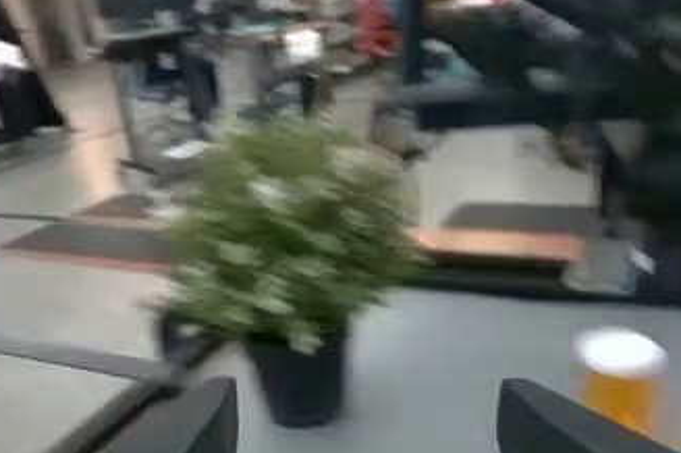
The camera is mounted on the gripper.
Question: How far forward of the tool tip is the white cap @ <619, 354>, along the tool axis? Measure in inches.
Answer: The white cap @ <619, 354>: 10.7 inches.

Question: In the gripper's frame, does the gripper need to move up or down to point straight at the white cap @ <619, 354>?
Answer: Go down.

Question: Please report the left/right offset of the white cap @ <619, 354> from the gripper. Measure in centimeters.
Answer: From here, 17.7 centimeters to the right.

